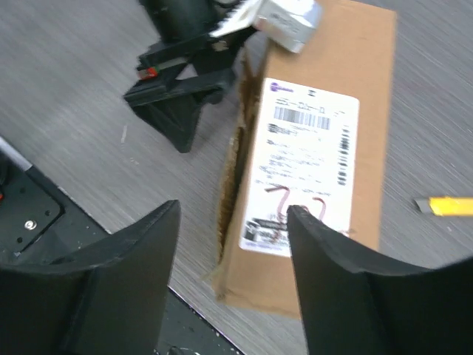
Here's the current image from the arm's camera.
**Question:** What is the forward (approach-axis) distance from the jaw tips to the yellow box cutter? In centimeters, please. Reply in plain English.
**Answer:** Along the gripper's pointing direction, the yellow box cutter lies ahead of the fingertips by 13.4 cm.

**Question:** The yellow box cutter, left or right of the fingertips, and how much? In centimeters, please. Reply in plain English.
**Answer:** To be in line with the yellow box cutter, the fingertips should slide 27.1 cm right.

